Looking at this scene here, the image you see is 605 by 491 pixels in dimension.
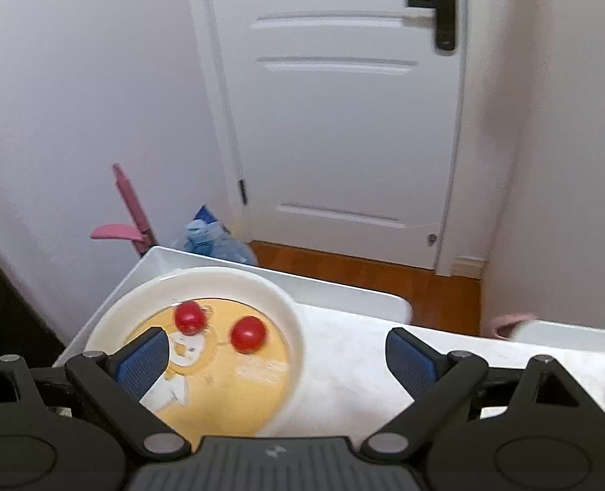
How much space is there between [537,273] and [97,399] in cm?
86.3

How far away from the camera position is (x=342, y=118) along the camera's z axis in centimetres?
113.6

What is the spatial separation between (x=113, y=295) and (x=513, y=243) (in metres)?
0.998

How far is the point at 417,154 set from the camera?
113.1 centimetres

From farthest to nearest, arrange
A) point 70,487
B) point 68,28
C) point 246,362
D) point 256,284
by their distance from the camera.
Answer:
point 68,28
point 256,284
point 246,362
point 70,487

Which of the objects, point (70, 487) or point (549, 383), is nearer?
point (70, 487)

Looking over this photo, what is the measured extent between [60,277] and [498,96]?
4.034 feet

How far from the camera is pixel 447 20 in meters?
0.823

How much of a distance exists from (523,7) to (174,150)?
3.600ft

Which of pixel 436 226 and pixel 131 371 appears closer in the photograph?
pixel 131 371

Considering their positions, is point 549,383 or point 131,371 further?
point 131,371

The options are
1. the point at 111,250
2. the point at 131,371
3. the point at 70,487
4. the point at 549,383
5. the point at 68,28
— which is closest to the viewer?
the point at 70,487

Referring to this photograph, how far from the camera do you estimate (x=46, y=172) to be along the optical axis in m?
0.672

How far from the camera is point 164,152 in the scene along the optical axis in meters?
1.057

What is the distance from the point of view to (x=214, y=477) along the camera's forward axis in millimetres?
48

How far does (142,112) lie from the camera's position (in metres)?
0.931

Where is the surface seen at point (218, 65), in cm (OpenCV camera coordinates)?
(-26.6, -58.9, 112.7)

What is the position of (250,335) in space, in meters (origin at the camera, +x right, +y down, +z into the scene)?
(-0.043, 0.076, 0.314)

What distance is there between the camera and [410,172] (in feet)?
3.871

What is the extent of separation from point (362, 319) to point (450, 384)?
0.272m

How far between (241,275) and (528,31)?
979 mm

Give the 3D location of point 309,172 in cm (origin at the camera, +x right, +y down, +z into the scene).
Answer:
(2.5, -25.3, 130.6)

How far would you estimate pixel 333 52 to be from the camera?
3.302 feet
